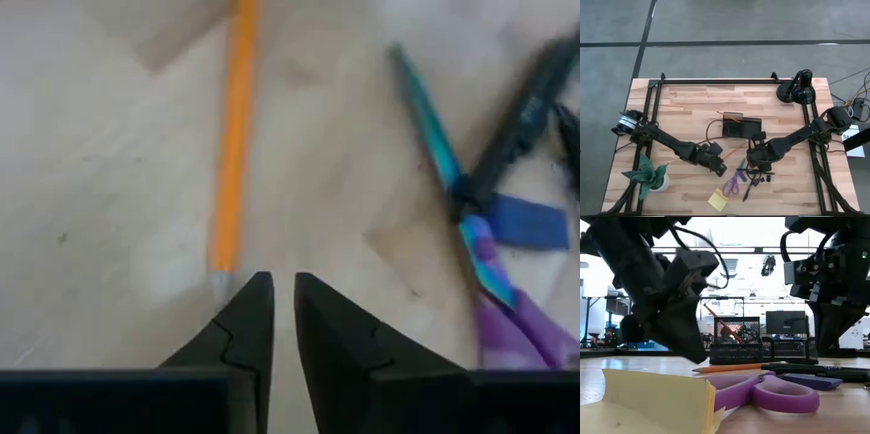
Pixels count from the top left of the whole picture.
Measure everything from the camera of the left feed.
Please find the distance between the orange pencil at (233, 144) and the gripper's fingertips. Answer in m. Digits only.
0.051
